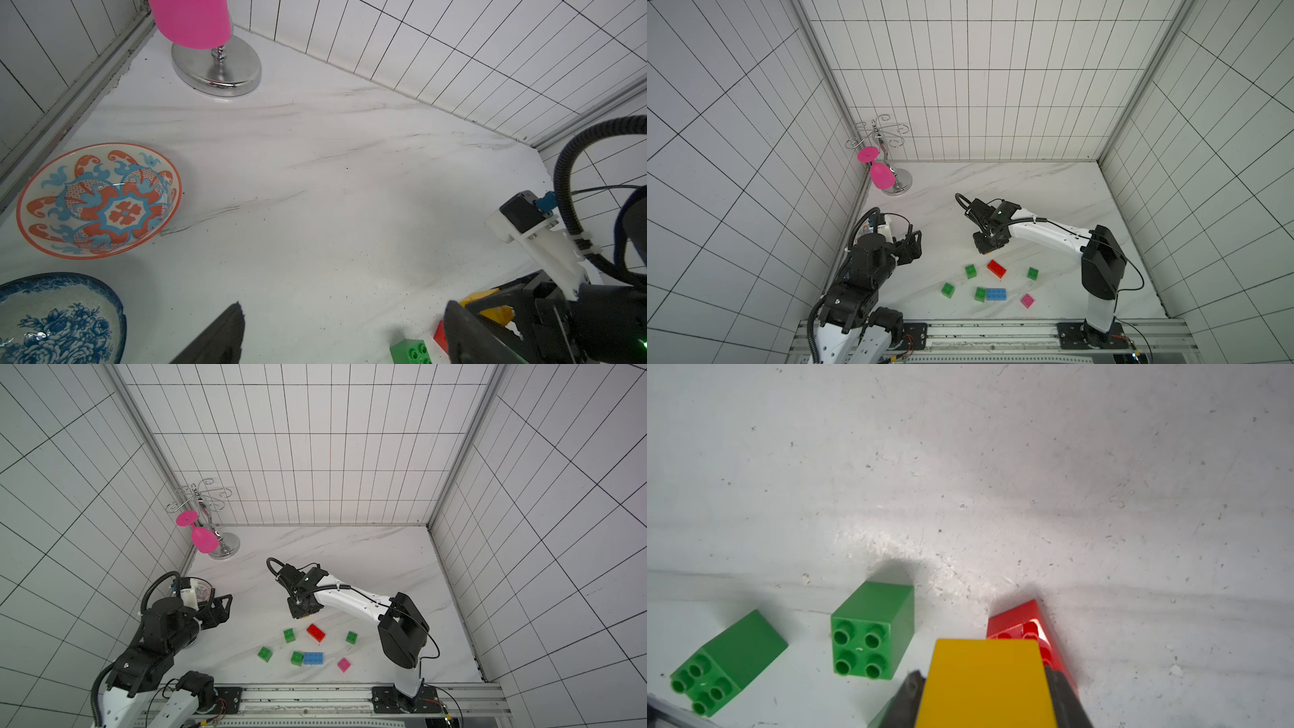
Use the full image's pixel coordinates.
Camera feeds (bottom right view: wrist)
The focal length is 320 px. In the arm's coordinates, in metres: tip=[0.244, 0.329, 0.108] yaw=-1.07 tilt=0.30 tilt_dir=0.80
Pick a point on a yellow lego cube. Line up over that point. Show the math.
Yellow lego cube: at (987, 711)
Spot straight below the gripper: (1003, 572)
Offset right in the image ≈ 0.002 m
Offset up in the image ≈ 0.012 m (measured parallel to the ground, though from here the point appears below the landing spot)
Image right, in the arm's axes = (cos(yaw), sin(yaw)) = (cos(-1.07), sin(-1.07)) = (0.480, -0.877)
Image up, in the arm's axes = (-sin(yaw), cos(yaw)) = (0.877, 0.480)
Move = offset right * image right + offset up * image up = 0.002 * (0.480, -0.877) + 0.012 * (0.877, 0.480) = (0.011, 0.004) m
New position = tip + move = (0.244, 0.329) + (0.011, 0.004) = (0.255, 0.333) m
Length of the move = sqrt(0.011^2 + 0.004^2) = 0.012 m
Lined up before moving (within 0.02 m)? 0.012 < 0.02, so yes
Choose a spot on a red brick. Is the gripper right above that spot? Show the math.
Red brick: at (1028, 628)
Spot straight below the gripper: (1003, 572)
Offset right in the image ≈ 0.014 m
Offset up in the image ≈ -0.024 m
Image right, in the arm's axes = (cos(yaw), sin(yaw)) = (cos(-1.07), sin(-1.07)) = (0.480, -0.877)
Image up, in the arm's axes = (-sin(yaw), cos(yaw)) = (0.877, 0.480)
Move = offset right * image right + offset up * image up = 0.014 * (0.480, -0.877) + (-0.024) * (0.877, 0.480) = (-0.014, -0.024) m
New position = tip + move = (0.244, 0.329) + (-0.014, -0.024) = (0.230, 0.305) m
Length of the move = sqrt((-0.014)^2 + (-0.024)^2) = 0.028 m
Lined up (within 0.02 m)? 0.028 >= 0.02, so no
